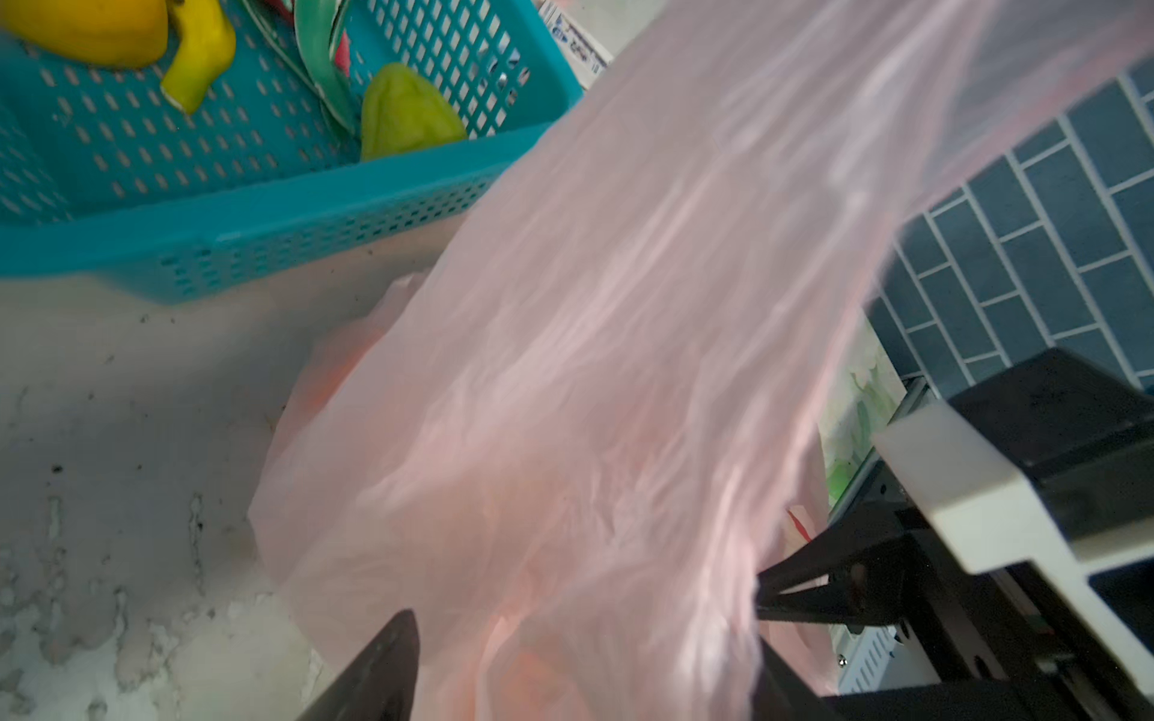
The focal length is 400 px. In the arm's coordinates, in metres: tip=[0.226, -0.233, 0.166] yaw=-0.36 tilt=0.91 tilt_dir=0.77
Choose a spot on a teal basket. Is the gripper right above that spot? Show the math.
Teal basket: at (98, 199)
Where the gripper would land: (417, 578)
Offset right in the picture ≈ -0.169 m
Offset up in the picture ≈ 0.169 m
Picture right, in the arm's axes = (cos(yaw), sin(yaw)) = (cos(-0.36), sin(-0.36)) = (0.936, -0.352)
Picture up, in the arm's axes = (-sin(yaw), cos(yaw)) = (0.352, 0.936)
Move = offset right * picture right + offset up * picture up = -0.169 * (0.936, -0.352) + 0.169 * (0.352, 0.936) = (-0.099, 0.218) m
Goal = tip + move = (0.226, -0.233) + (-0.099, 0.218) = (0.127, -0.015) m
Length of the move = sqrt((-0.099)^2 + 0.218^2) = 0.239 m
Lined up (within 0.02 m)? 0.239 >= 0.02, so no
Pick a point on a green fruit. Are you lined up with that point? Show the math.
Green fruit: at (410, 118)
Where the gripper would land: (417, 578)
Offset right in the picture ≈ -0.041 m
Offset up in the picture ≈ 0.222 m
Picture right, in the arm's axes = (cos(yaw), sin(yaw)) = (cos(-0.36), sin(-0.36)) = (0.936, -0.352)
Picture up, in the arm's axes = (-sin(yaw), cos(yaw)) = (0.352, 0.936)
Move = offset right * picture right + offset up * picture up = -0.041 * (0.936, -0.352) + 0.222 * (0.352, 0.936) = (0.040, 0.222) m
Goal = tip + move = (0.226, -0.233) + (0.040, 0.222) = (0.266, -0.011) m
Length of the move = sqrt(0.040^2 + 0.222^2) = 0.226 m
Lined up (within 0.02 m)? 0.226 >= 0.02, so no
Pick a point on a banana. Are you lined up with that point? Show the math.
Banana: at (206, 51)
Where the gripper would land: (417, 578)
Offset right in the picture ≈ -0.144 m
Offset up in the picture ≈ 0.260 m
Picture right, in the arm's axes = (cos(yaw), sin(yaw)) = (cos(-0.36), sin(-0.36)) = (0.936, -0.352)
Picture up, in the arm's axes = (-sin(yaw), cos(yaw)) = (0.352, 0.936)
Move = offset right * picture right + offset up * picture up = -0.144 * (0.936, -0.352) + 0.260 * (0.352, 0.936) = (-0.043, 0.294) m
Goal = tip + move = (0.226, -0.233) + (-0.043, 0.294) = (0.183, 0.061) m
Length of the move = sqrt((-0.043)^2 + 0.294^2) = 0.297 m
Lined up (within 0.02 m)? 0.297 >= 0.02, so no
